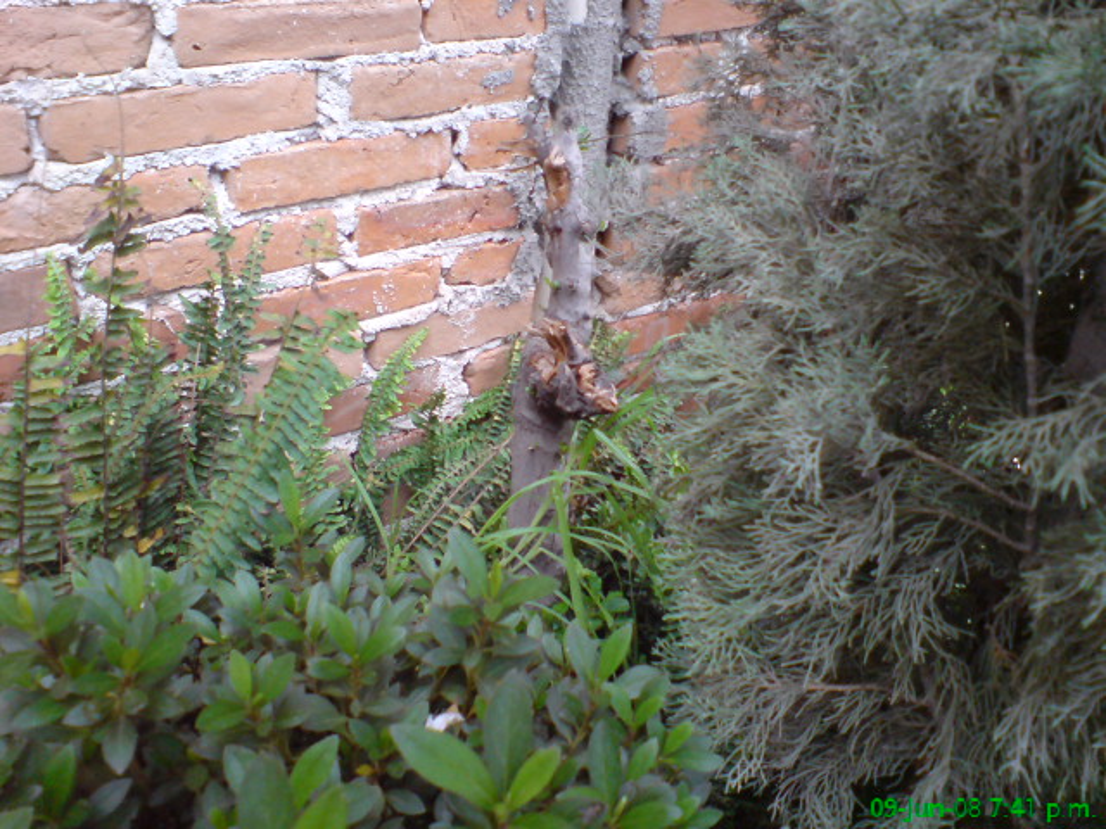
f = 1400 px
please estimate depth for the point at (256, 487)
approx. 115.0 cm
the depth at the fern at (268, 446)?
approx. 117.2 cm
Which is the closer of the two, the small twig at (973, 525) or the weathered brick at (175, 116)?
the small twig
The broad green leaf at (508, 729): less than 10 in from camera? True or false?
false
